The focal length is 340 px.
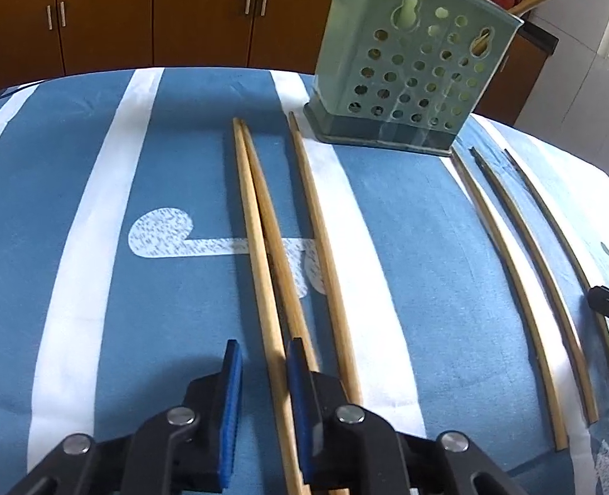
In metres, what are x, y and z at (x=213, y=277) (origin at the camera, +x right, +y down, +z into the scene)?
(-0.040, 0.013, 0.147)

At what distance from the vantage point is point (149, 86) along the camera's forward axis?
24.9 centimetres

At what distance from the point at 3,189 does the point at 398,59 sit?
0.267m

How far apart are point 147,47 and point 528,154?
127.2cm

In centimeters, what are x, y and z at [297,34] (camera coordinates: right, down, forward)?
(-0.3, -83.0, 114.9)

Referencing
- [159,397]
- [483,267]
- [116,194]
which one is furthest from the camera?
[483,267]

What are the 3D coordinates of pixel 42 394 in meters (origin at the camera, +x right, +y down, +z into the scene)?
(-0.099, 0.056, 0.093)

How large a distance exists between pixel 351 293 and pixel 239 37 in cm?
128.5

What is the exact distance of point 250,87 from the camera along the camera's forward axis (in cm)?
27.5

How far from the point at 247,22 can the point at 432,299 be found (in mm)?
1279

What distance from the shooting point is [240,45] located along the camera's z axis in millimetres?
1142

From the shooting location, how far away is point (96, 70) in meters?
1.035

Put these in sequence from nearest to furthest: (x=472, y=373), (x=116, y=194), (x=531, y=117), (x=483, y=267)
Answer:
(x=472, y=373) → (x=116, y=194) → (x=483, y=267) → (x=531, y=117)

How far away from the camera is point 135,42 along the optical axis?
1004 millimetres

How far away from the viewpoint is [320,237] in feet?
0.559

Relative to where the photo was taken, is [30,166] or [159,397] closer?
[159,397]

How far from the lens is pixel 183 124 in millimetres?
220

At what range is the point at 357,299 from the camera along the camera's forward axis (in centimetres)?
15.8

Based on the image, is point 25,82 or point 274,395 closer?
point 274,395

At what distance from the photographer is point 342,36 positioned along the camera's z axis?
190 mm

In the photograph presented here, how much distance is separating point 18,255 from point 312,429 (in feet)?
0.524

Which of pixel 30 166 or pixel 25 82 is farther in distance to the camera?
pixel 25 82

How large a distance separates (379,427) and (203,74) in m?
0.310
